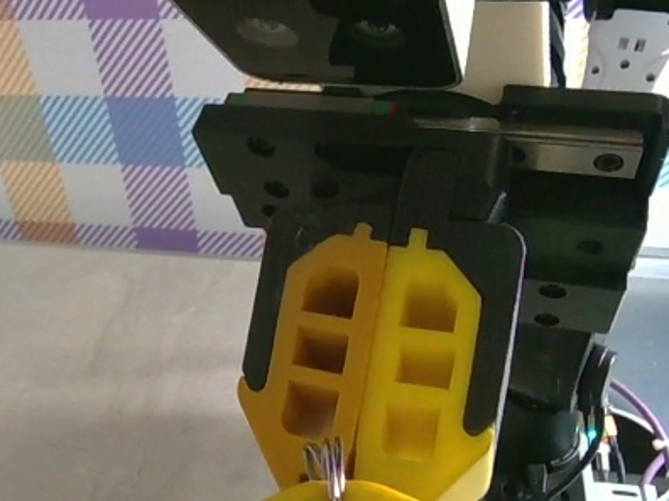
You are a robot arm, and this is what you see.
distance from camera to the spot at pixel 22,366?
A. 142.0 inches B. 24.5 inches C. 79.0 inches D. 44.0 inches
B
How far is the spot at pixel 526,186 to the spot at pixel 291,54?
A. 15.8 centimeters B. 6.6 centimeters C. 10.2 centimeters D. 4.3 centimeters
B
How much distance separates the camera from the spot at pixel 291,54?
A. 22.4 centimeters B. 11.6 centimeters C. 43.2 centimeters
B
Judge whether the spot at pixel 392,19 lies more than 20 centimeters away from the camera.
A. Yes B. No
B
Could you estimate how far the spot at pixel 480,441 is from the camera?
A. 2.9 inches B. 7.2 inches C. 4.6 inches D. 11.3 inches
C
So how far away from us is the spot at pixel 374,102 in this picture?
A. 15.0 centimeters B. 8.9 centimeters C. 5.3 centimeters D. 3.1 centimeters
A
